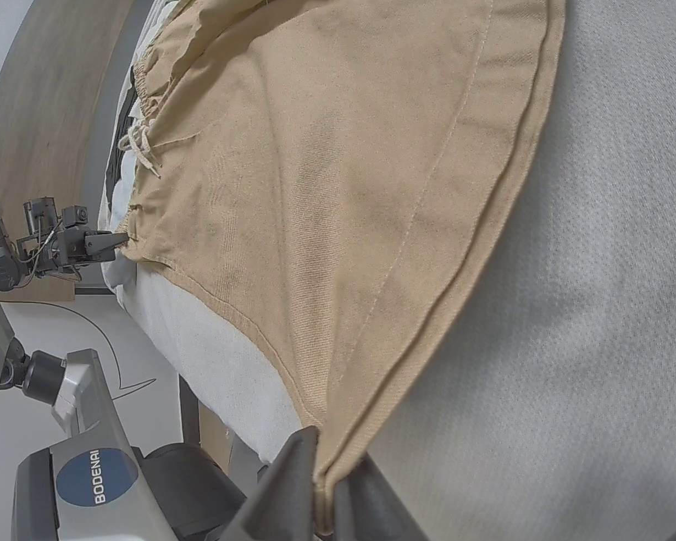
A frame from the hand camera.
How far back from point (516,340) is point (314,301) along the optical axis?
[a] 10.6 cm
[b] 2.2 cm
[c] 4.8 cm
c
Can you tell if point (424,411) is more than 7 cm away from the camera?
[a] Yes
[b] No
a
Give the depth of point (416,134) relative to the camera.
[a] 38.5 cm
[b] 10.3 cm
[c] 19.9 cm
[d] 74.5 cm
b
